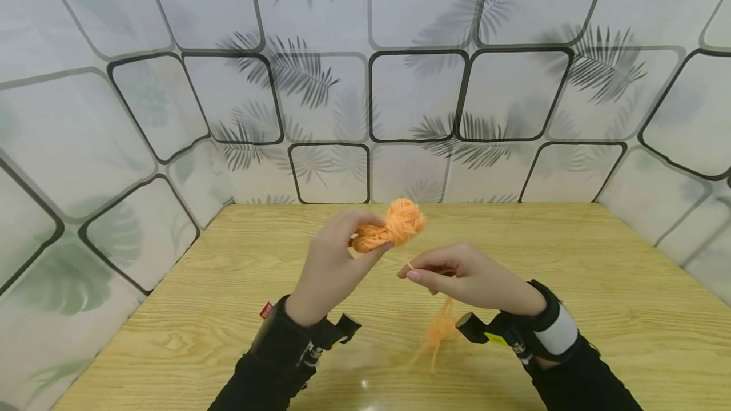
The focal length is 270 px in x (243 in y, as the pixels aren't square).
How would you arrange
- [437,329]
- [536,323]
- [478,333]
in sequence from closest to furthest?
[536,323] < [478,333] < [437,329]

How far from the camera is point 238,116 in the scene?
592 millimetres

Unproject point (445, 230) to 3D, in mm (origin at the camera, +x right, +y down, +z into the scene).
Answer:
(189, 66, 637)

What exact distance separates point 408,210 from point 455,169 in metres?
0.41

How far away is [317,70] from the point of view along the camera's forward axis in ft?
1.78

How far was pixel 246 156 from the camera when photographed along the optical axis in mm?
651

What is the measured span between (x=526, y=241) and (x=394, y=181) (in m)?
0.33

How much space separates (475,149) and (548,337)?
1.596ft

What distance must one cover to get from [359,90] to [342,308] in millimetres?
471

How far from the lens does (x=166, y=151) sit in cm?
54.4

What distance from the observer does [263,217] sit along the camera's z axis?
2.296 feet

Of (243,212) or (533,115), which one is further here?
(243,212)

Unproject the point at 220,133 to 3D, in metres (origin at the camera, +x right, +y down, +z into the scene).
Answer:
(-0.326, -0.180, 0.620)

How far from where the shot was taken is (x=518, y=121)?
1.969 ft

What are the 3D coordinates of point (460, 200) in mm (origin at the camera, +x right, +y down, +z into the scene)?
(253, -13, 721)

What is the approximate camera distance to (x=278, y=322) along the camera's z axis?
25.6cm

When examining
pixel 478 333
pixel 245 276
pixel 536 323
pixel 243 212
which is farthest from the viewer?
pixel 243 212

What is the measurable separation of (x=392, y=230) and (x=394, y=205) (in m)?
0.04

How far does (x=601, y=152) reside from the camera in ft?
2.06

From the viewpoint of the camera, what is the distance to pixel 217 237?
63.7cm

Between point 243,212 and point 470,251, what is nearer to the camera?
point 470,251

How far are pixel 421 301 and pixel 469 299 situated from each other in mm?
237
